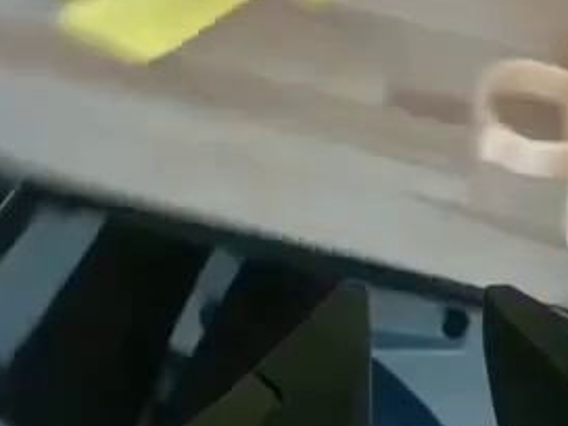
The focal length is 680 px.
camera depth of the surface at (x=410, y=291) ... 0.350 meters.
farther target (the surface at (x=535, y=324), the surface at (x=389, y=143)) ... The surface at (x=389, y=143).
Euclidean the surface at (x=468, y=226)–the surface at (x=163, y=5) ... 0.162 meters.
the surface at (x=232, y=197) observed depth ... 0.355 meters.
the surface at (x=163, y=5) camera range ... 0.262 meters.
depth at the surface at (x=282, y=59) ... 0.290 meters.
